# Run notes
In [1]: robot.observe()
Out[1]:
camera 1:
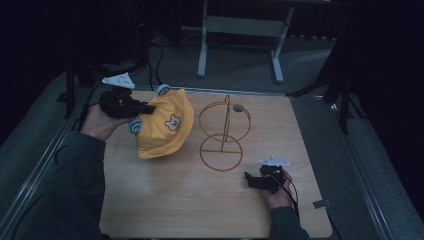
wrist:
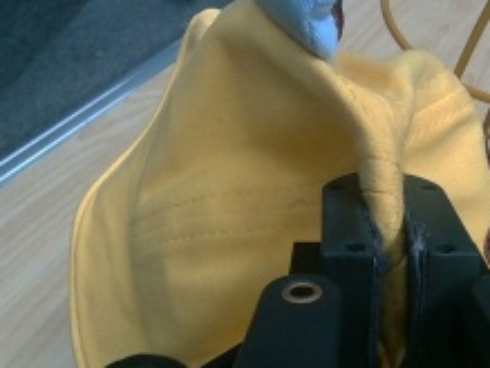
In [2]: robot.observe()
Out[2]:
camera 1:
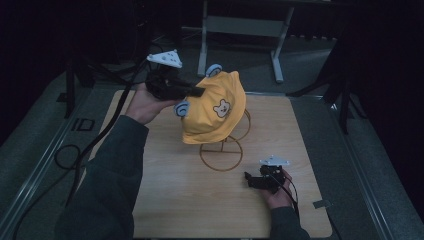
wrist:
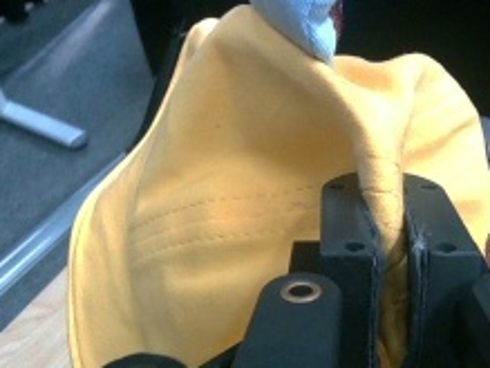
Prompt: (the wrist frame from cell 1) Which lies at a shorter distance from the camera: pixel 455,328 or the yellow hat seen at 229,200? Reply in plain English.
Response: That would be pixel 455,328.

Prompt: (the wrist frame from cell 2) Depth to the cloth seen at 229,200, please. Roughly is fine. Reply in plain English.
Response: Roughly 14 centimetres.

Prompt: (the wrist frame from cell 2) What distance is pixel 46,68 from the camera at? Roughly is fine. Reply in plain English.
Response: Pixel 46,68 sits about 206 centimetres away.

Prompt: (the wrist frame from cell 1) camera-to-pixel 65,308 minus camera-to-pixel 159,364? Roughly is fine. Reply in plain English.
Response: by 31 centimetres

